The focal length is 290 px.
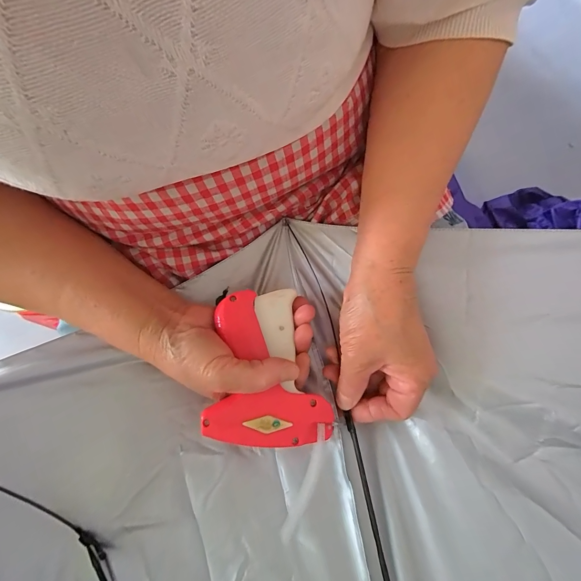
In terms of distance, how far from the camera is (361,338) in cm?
20.5

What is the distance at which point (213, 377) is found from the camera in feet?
0.680

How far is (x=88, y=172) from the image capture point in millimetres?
150

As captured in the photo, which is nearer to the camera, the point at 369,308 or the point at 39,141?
the point at 39,141

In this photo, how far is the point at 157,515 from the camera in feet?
0.742

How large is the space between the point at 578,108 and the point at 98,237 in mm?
1234

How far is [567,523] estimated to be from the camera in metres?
0.196

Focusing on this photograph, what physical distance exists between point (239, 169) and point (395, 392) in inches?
7.93

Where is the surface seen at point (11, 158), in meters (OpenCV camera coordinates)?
(-0.129, -0.061, 0.135)

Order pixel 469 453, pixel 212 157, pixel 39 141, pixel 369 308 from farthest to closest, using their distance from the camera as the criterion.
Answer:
pixel 469 453
pixel 369 308
pixel 212 157
pixel 39 141

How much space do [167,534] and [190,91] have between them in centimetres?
29.5

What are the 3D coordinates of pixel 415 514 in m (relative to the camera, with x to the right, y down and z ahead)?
(0.092, 0.166, 0.215)

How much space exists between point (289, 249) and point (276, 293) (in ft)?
0.203

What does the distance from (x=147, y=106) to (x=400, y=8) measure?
0.522 ft

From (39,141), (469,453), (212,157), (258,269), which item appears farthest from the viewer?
(258,269)

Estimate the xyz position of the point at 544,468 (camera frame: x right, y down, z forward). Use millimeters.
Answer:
(186, 130, 213)

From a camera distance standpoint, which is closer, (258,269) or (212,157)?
(212,157)

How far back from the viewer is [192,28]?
115 millimetres

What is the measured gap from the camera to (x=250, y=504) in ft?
0.750

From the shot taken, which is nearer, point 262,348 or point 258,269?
point 262,348

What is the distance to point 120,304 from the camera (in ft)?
0.724

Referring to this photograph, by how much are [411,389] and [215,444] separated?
16.9 cm

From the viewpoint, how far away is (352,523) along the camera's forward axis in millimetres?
210
